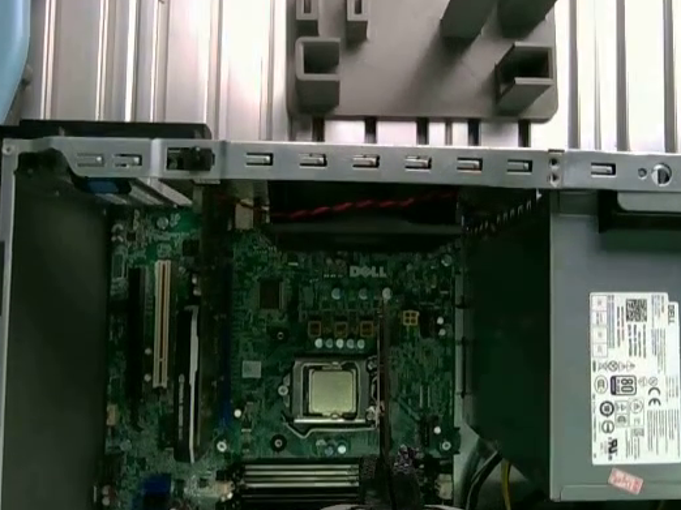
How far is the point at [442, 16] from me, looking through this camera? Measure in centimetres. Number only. 39.7
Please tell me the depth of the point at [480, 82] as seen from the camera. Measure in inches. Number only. 15.5
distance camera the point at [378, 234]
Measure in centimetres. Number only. 23.5
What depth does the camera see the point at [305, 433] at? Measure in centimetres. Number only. 35.8
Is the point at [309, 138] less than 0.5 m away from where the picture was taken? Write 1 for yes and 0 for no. 1
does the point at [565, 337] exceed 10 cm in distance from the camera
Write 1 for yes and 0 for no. 1
